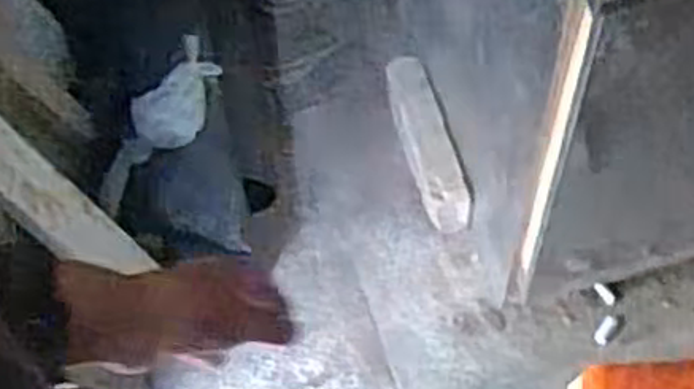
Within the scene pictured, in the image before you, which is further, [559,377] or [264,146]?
[264,146]

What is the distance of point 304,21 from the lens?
5.368 ft

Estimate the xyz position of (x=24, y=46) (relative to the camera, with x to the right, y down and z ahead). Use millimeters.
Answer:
(-432, -198, 1442)

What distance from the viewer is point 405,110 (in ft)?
5.044

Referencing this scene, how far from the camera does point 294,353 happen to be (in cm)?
145.9

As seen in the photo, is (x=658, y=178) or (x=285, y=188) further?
(x=285, y=188)

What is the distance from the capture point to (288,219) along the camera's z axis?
1.522 metres

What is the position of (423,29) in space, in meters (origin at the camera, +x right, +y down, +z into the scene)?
(0.109, -0.236, 1.556)

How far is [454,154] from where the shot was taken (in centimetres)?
151.0

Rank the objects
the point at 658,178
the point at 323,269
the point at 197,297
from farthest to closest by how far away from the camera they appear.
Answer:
the point at 323,269, the point at 658,178, the point at 197,297

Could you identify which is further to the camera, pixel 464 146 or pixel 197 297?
pixel 464 146

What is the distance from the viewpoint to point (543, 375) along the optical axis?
141.4 cm

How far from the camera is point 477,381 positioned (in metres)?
1.422

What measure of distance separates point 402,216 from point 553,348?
10.80 inches

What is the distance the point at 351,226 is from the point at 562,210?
0.296 m

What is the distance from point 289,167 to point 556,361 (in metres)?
0.461

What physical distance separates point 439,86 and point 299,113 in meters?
0.212

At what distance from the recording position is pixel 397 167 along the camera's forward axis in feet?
5.034

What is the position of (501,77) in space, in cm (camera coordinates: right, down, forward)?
(21.2, -16.2, 150.1)

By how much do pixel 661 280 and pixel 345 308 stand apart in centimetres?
42.4

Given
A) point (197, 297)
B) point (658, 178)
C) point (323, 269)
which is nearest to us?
point (197, 297)

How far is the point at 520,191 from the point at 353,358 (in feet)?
1.050

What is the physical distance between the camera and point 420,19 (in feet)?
5.141
